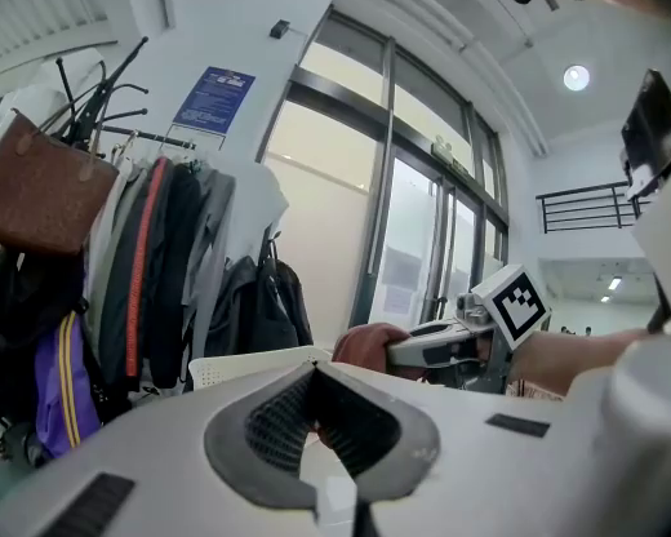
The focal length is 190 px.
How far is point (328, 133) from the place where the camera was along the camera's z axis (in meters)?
1.39

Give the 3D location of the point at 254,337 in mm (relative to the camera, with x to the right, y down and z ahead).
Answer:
(-245, 216, 550)

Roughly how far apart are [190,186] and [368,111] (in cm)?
161.3

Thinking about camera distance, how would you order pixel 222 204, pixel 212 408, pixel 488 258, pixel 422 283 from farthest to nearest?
pixel 488 258, pixel 422 283, pixel 222 204, pixel 212 408

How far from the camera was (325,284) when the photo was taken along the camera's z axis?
1.36 meters

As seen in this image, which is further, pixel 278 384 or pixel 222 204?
pixel 222 204

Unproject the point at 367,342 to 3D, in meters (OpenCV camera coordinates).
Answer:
(0.036, 0.082, 0.210)

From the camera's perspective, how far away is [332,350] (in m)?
1.39

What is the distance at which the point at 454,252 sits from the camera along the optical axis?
1.97m

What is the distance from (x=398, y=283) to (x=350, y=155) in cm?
112.8

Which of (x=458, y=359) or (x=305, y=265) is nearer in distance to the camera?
(x=458, y=359)

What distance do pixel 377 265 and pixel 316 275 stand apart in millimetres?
472

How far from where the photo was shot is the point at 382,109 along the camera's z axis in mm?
1482

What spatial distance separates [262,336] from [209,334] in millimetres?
181

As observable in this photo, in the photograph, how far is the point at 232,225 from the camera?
0.65 meters

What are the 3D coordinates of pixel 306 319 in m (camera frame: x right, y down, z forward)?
(-0.117, 0.210, 0.779)

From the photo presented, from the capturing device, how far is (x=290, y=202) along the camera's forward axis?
125.3 cm

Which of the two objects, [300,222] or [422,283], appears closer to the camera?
[300,222]

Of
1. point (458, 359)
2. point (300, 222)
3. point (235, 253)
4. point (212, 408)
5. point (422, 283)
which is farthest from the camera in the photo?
point (422, 283)

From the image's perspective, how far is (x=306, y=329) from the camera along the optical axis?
0.75 metres

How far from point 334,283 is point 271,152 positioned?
1.03 metres

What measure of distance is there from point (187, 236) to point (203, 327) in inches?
10.64

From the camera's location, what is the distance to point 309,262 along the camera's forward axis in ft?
4.29
